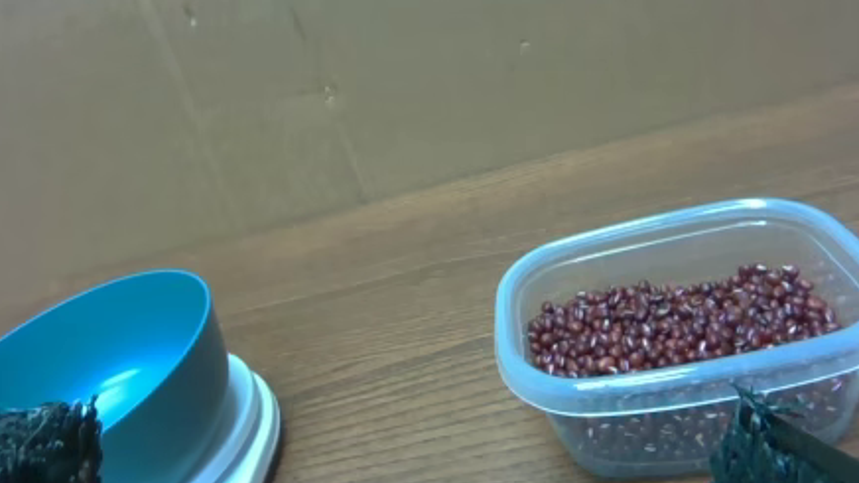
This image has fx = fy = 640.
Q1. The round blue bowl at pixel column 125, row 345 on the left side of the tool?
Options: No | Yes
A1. Yes

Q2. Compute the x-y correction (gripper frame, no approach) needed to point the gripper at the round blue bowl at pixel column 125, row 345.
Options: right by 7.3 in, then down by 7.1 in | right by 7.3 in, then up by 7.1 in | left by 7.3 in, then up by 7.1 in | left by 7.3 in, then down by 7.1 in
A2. left by 7.3 in, then down by 7.1 in

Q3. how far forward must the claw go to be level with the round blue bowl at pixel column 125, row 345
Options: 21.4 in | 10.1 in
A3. 10.1 in

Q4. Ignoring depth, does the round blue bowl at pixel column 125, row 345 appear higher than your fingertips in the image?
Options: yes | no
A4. yes

